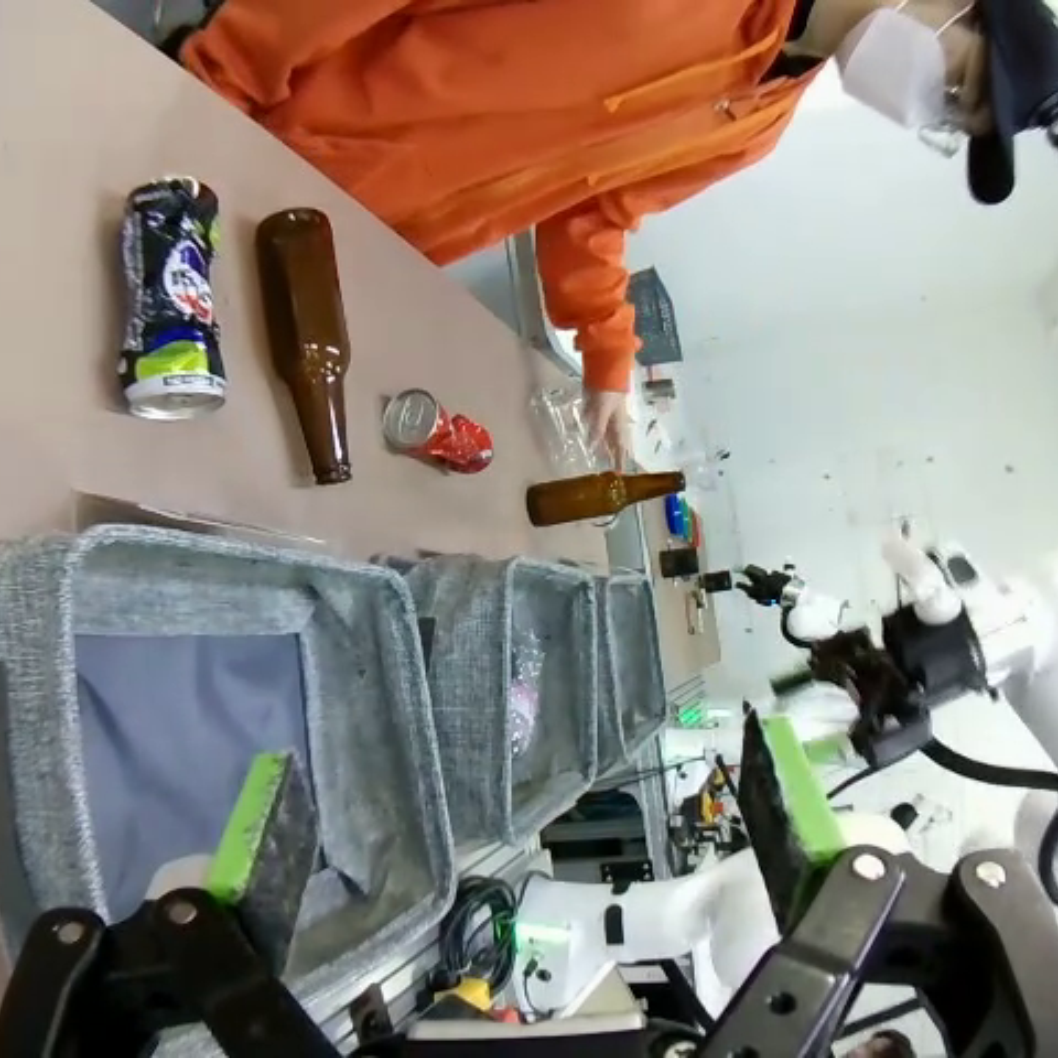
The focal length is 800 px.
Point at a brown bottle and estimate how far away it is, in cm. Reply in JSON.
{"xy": [296, 247], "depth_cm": 51.0}
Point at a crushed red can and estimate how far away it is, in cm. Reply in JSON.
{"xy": [417, 428], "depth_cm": 66.5}
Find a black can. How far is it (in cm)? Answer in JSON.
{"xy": [173, 369], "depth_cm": 38.8}
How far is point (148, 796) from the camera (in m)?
0.365
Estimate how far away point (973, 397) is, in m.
3.251
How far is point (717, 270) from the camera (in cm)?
317.7
